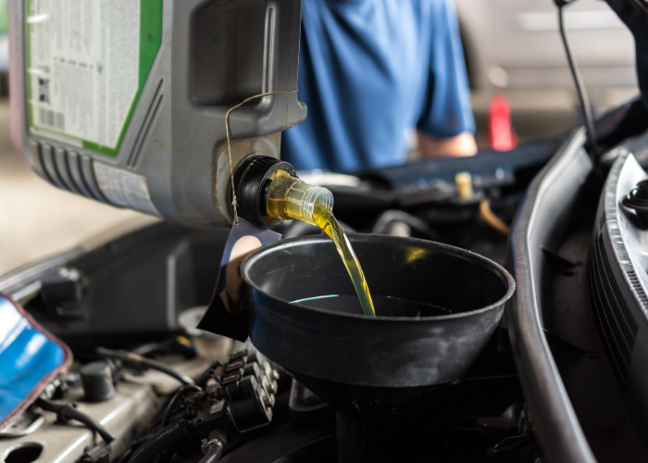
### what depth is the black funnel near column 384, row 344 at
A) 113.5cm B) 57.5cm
B

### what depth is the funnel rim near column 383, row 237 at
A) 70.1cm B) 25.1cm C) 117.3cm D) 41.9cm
A

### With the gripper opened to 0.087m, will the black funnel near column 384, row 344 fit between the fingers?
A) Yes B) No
B

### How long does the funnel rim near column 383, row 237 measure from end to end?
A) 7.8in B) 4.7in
A

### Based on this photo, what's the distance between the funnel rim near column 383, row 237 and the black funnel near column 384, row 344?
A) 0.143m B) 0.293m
A

